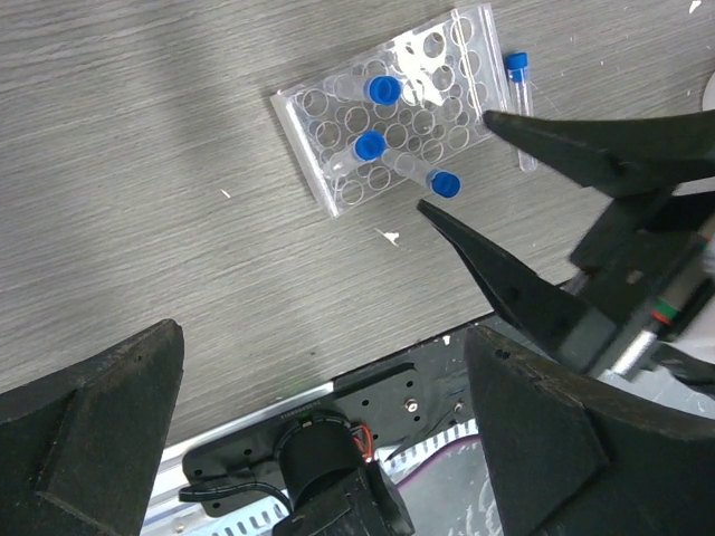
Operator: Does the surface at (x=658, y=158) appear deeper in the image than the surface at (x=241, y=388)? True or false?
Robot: False
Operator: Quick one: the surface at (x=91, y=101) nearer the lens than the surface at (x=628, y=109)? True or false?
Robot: True
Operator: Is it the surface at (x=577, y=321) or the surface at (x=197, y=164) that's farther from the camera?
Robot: The surface at (x=197, y=164)
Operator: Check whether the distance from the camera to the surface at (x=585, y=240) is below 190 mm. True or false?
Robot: False
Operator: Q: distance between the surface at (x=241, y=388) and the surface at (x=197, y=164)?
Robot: 169 mm
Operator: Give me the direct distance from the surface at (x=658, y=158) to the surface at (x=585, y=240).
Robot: 71 mm
